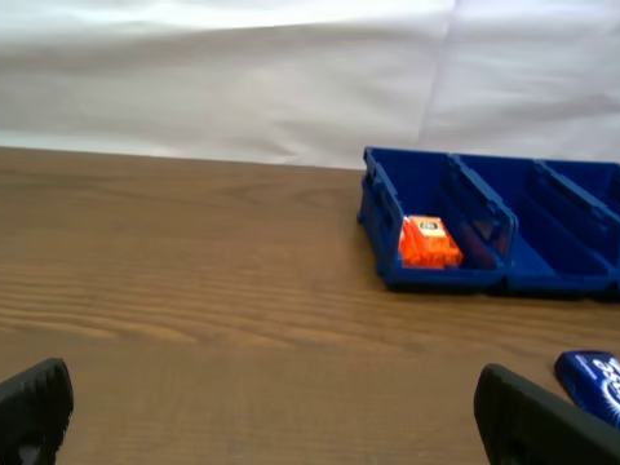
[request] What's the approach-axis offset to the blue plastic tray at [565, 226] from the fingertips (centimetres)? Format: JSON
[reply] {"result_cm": 32.0}
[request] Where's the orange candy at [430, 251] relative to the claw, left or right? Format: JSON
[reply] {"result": "right"}
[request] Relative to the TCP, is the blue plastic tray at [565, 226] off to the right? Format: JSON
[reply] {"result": true}
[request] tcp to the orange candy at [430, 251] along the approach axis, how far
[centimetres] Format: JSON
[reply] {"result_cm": 26.7}
